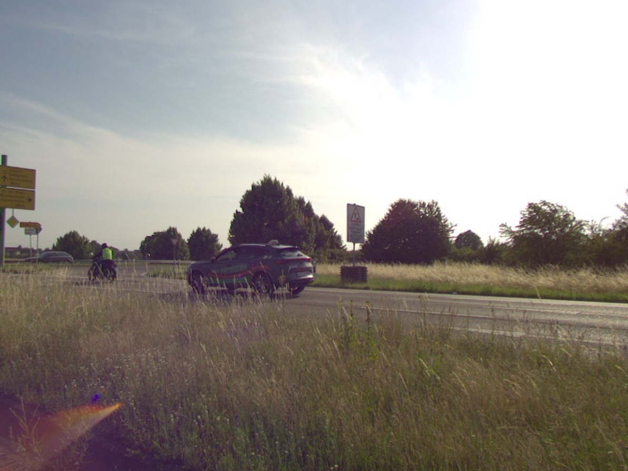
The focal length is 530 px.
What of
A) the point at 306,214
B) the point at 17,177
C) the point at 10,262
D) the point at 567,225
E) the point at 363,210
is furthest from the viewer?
the point at 306,214

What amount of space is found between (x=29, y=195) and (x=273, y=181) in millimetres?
17983

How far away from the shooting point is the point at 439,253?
61843mm

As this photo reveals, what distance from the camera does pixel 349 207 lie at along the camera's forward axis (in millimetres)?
22858

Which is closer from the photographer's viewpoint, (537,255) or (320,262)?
(320,262)

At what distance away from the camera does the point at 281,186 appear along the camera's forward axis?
1722 inches

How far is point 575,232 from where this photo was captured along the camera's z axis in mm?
34537

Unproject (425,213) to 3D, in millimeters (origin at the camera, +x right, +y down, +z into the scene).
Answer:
(13075, -2444, 64102)

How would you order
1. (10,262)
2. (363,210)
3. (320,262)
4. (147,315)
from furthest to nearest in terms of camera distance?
(10,262)
(363,210)
(320,262)
(147,315)

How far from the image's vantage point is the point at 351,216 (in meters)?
22.9

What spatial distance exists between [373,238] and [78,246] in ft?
138

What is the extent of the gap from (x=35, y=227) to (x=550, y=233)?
1337 inches

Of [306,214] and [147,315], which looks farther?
[306,214]

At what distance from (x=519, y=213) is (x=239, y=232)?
2056 centimetres

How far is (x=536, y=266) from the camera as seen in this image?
35.4m

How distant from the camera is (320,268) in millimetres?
15026

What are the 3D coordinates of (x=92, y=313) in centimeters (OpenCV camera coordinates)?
(-355, 122, 810)

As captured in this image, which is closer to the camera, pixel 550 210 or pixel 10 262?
pixel 550 210

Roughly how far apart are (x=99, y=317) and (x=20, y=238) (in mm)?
27755

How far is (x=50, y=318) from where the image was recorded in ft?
26.6

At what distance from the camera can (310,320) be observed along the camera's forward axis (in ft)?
25.4

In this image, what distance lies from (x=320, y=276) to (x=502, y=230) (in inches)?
1076

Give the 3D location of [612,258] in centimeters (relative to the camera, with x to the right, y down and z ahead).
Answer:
(1907, 144, 3587)
